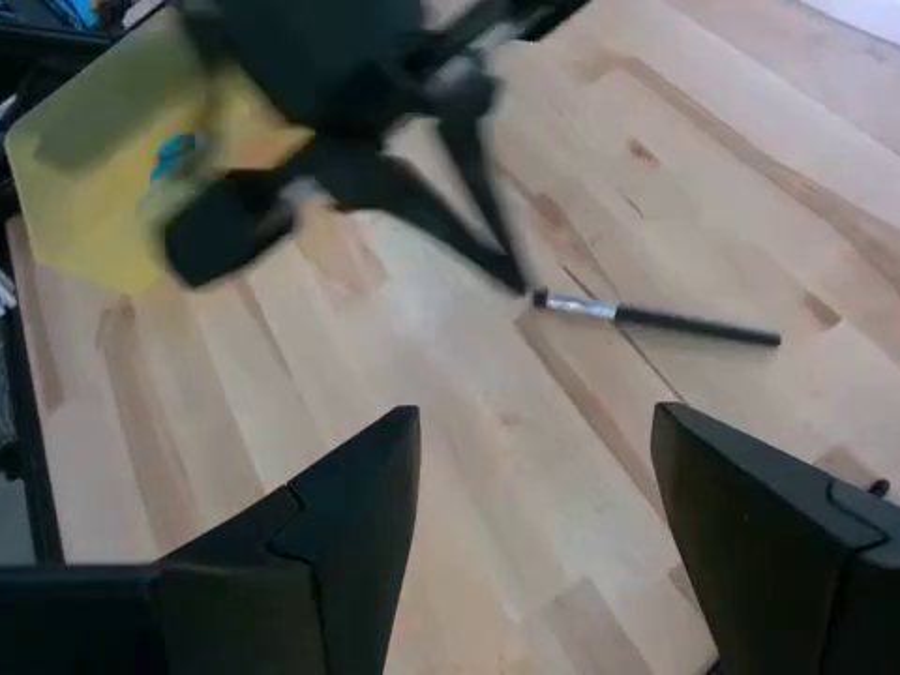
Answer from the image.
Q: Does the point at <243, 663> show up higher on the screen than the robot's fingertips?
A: No.
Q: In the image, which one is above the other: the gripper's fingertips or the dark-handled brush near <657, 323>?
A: The dark-handled brush near <657, 323>.
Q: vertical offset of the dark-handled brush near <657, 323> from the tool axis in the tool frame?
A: 5.4 cm down.
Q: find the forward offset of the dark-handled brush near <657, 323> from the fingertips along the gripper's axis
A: 21.3 cm.
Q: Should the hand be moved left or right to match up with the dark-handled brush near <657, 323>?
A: Right.
